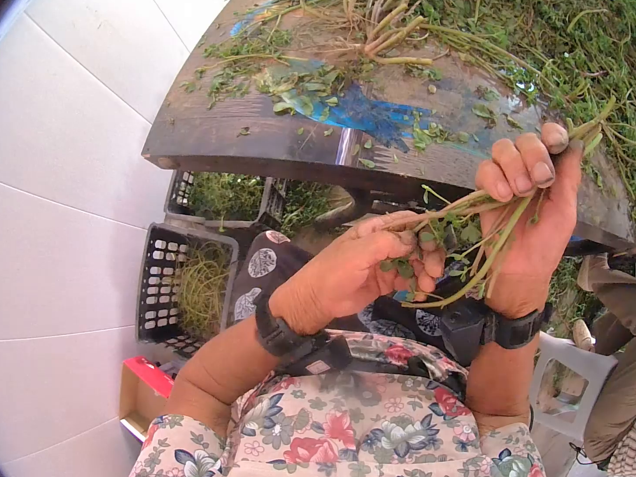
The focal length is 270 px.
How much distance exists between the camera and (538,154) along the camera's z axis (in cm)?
11.4

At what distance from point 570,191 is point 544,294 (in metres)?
0.092

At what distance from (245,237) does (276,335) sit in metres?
0.626

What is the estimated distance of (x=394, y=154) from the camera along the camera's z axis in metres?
0.210

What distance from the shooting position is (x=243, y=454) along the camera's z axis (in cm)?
15.4

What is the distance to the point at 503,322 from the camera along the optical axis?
17.5 centimetres

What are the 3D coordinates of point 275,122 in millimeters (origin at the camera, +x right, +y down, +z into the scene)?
(-41, -106, 230)

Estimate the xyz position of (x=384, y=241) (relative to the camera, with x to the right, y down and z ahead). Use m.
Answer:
(0.049, 0.002, 0.194)

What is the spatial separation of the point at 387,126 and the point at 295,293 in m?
0.164

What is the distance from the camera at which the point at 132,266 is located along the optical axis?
2.509 ft

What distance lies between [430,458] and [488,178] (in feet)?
0.713

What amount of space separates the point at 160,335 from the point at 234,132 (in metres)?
0.935

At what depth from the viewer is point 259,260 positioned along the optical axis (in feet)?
1.671

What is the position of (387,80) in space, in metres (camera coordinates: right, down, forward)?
(0.064, -0.155, 0.224)

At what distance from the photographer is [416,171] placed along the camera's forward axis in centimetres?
20.6

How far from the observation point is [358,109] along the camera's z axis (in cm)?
22.1

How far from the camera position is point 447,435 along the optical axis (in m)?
0.165

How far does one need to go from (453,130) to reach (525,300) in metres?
0.160
